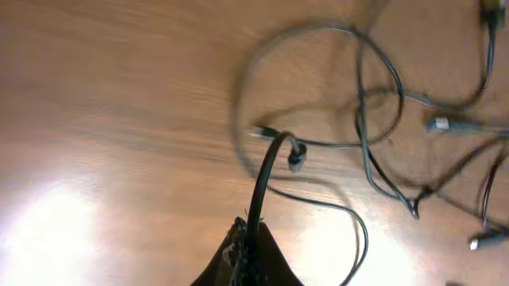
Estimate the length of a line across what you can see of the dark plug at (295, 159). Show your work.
Physical size ≈ 2.7 cm
Edges: (291, 171), (303, 143)
Size in the image = √((303 - 291)² + (171 - 143)²) = 30 px
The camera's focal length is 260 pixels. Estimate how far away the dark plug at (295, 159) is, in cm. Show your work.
Distance from the camera = focal length · physical size / size in the image = 260 · 2.7 / 30 = 23.4 cm
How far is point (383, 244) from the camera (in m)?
0.264
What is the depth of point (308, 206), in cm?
24.1
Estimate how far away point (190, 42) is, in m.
0.189
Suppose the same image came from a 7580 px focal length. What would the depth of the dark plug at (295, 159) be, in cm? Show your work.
Distance from the camera = focal length · physical size / size in the image = 7580 · 2.7 / 30 = 682.2 cm
